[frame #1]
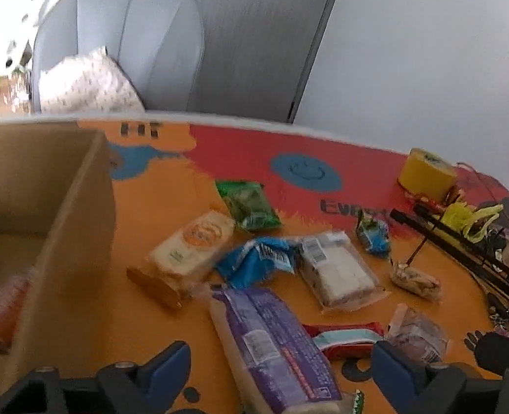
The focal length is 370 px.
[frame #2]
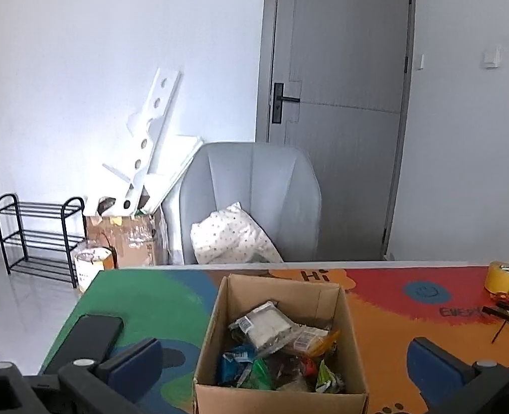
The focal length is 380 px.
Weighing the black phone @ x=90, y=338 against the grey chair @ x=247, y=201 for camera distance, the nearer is the black phone.
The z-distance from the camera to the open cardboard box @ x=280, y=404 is 29 centimeters.
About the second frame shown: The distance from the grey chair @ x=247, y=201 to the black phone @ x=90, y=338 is 87 centimeters.
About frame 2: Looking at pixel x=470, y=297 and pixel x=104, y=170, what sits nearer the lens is pixel x=470, y=297.
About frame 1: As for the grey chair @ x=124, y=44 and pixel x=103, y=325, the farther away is the grey chair @ x=124, y=44.
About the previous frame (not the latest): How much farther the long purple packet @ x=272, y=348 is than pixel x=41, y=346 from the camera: 7 centimeters.
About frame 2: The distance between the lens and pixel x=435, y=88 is 170 centimeters.
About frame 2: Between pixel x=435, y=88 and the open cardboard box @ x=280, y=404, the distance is 186 centimeters.
